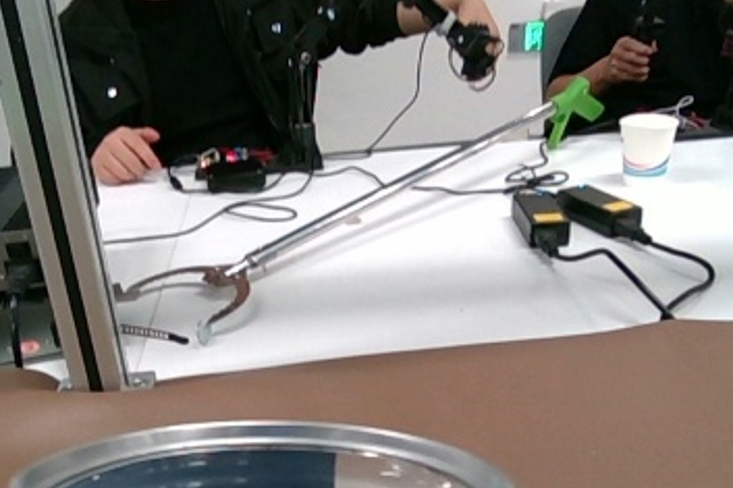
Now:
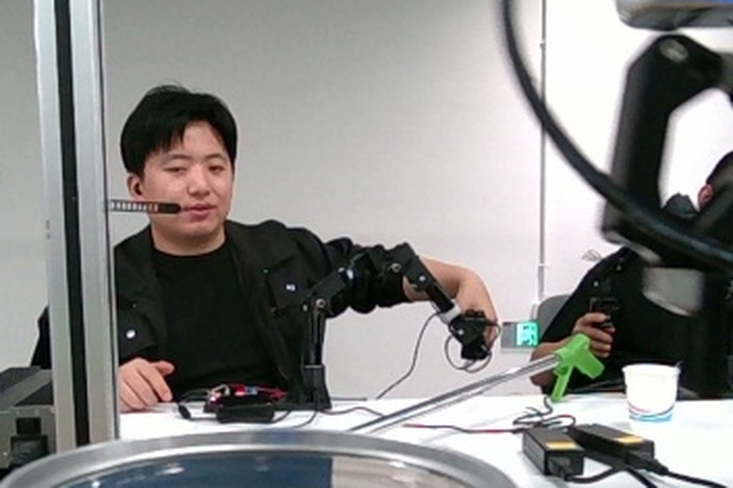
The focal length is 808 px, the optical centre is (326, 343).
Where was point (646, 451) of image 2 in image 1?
[633, 219]
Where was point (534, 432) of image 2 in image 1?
[524, 197]
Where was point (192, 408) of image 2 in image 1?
[182, 175]
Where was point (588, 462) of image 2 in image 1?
[575, 229]
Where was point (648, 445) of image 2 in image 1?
[636, 212]
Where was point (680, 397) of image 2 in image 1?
[680, 137]
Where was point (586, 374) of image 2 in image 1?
[585, 117]
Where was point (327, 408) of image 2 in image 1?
[319, 168]
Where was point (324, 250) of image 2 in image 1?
out of view
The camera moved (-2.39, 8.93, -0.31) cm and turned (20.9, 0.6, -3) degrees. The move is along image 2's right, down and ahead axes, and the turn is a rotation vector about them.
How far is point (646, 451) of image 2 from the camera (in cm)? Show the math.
Match in image 1: (633, 219)
Lens distortion: small
Without the rotation = (633, 219) rotated by (-20.9, -0.6, 3) degrees = (626, 534)
Disparity in y = 534 - 451 = 83 px
Pixels from centre = 534 - 343 = 191 px
Depth = (focal length * move down - pixels from centre * move ahead) / disparity = (808 * 8.93 - 191 * (-0.31)) / 83 = (7215.44 - (-59.21)) / 83 = 7274.65 / 83 = 87.6 cm
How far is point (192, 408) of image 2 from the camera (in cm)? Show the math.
Match in image 1: (182, 175)
Lens distortion: small
Without the rotation = (182, 175) rotated by (-20.9, -0.6, 3) degrees = (176, 466)
Disparity in y = 466 - 408 = 58 px
Pixels from centre = 466 - 343 = 123 px
Depth = (focal length * move down - pixels from centre * move ahead) / disparity = (808 * 8.93 - 123 * (-0.31)) / 58 = (7215.44 - (-38.13)) / 58 = 7253.57 / 58 = 125.1 cm
